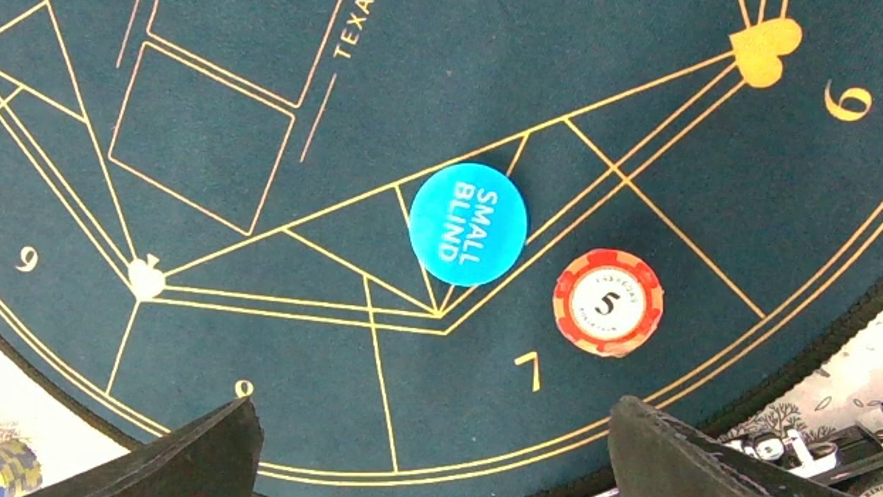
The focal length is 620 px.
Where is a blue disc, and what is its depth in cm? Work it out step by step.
Position in the image: (469, 208)
Endpoints: (468, 164), (468, 286)
Size in the image = 286 - 164 = 122 px
Actual size ≈ 5.0 cm
Distance = focal length · actual size / size in the image = 620 · 5.0 / 122 = 25.4 cm
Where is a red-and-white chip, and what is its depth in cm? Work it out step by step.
Position in the image: (608, 298)
Endpoints: (570, 264), (646, 340)
Size in the image = √((646 - 570)² + (340 - 264)²) = 107 px
Actual size ≈ 4.0 cm
Distance = focal length · actual size / size in the image = 620 · 4.0 / 107 = 23.2 cm
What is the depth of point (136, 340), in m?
0.319
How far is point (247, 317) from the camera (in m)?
0.297
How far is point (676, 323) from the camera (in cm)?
24.2
